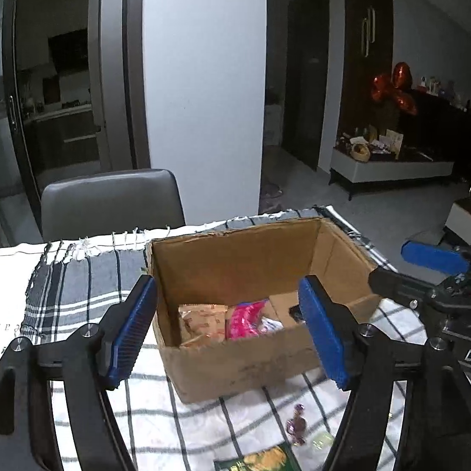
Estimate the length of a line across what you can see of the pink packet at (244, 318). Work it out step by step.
Actual size ~ 4.2 cm
Edges: (230, 316), (260, 322)
Size in the image = sqrt((260 - 230)**2 + (322 - 316)**2) = 31 px
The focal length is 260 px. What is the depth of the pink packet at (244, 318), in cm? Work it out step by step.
Depth = focal length * actual size / size in the image = 260 * 4.2 / 31 = 35.2 cm
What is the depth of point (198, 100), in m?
1.160
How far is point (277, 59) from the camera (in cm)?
299.9
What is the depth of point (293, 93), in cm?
297.9
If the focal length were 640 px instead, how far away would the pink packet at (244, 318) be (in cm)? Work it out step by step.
Depth = focal length * actual size / size in the image = 640 * 4.2 / 31 = 86.7 cm
